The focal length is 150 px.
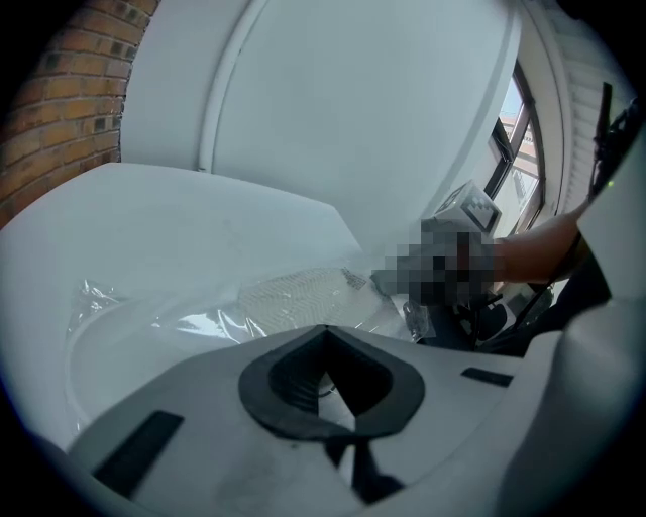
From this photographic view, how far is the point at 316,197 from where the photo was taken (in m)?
0.52

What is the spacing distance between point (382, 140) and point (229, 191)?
0.49 m

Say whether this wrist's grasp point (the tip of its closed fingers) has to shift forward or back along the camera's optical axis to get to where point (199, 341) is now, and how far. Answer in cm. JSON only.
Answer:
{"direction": "back", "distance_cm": 2.5}

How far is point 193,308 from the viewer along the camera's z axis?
10.1 centimetres

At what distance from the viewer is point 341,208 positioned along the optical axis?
1.847 ft

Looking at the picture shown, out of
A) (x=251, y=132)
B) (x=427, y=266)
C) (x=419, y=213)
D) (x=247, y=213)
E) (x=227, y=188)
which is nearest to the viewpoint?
(x=427, y=266)

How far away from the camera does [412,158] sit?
1.554ft

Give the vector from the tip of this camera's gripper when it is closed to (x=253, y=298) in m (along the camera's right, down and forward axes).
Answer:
(-0.075, -0.012, 0.026)

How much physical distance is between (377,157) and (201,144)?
560 mm

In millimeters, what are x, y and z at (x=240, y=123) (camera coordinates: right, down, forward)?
(-241, -381, 327)

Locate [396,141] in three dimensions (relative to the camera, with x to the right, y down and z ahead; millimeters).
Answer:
(251, -396, 431)

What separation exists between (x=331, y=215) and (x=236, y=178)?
335mm

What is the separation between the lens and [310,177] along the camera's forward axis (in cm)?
47.2

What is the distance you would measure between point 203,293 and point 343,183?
51.5cm

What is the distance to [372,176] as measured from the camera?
0.50 m

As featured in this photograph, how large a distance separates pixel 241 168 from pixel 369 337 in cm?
54.1

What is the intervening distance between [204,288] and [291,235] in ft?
0.50

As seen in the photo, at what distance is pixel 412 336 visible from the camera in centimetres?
15.3

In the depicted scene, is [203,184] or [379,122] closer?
[203,184]

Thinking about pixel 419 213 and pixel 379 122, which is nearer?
pixel 379 122

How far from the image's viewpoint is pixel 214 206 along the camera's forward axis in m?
0.23

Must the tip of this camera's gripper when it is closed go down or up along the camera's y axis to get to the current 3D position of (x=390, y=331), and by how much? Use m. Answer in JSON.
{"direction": "down", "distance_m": 0.032}

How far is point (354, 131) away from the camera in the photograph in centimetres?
40.0

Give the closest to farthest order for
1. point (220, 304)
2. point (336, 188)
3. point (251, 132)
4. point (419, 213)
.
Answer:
1. point (220, 304)
2. point (251, 132)
3. point (336, 188)
4. point (419, 213)

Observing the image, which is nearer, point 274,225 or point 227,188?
point 274,225

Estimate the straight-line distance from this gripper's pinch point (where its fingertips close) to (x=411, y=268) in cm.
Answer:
10.6

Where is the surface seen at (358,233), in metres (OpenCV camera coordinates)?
(0.151, -0.093, 0.651)
